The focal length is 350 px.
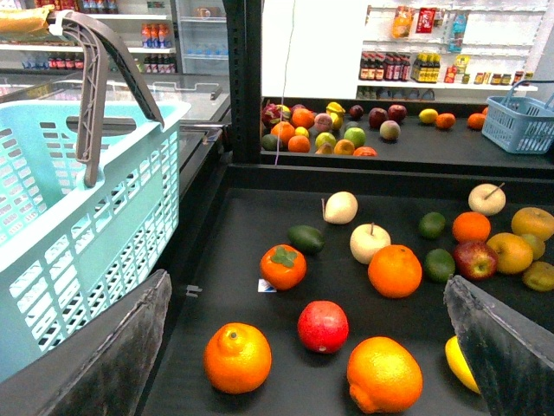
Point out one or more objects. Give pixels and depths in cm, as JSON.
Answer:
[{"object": "basket", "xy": [105, 225], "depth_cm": 34.0}, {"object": "grey plastic handle", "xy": [91, 96], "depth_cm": 27.9}]

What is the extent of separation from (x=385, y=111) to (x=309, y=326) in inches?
51.33

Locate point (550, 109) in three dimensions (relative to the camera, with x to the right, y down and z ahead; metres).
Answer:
(1.077, -0.399, 1.345)

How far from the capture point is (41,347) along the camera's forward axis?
0.937 ft

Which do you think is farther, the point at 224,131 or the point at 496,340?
the point at 224,131

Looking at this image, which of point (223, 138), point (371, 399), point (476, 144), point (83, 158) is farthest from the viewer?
point (476, 144)

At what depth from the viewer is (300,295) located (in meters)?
0.662

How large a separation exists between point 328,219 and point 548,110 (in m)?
1.139

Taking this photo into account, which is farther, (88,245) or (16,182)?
(16,182)

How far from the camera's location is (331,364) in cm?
53.5

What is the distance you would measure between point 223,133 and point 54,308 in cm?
79.0

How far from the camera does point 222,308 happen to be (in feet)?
2.064

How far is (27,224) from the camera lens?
527mm

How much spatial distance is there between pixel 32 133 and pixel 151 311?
556 mm

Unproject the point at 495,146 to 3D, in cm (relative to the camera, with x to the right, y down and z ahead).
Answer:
(90.8, -27.0, 141.7)

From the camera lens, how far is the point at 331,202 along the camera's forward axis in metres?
0.863

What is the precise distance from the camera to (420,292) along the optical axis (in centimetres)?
67.7

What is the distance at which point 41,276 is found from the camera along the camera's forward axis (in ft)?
0.855
